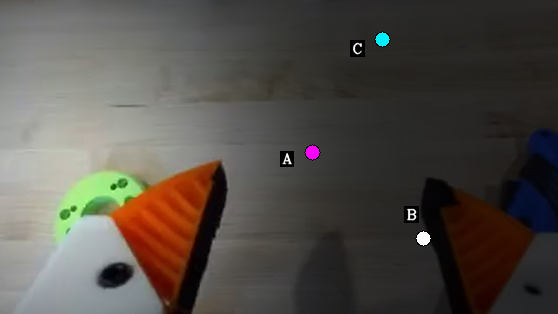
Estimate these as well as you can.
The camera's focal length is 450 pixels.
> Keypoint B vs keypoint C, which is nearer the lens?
Keypoint B sits closer.
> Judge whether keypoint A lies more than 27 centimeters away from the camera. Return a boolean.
true
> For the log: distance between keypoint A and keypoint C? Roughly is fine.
Roughly 14 centimeters.
